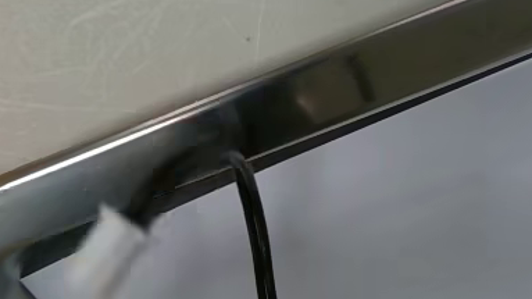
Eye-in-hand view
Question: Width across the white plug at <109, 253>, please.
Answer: 0.012 m

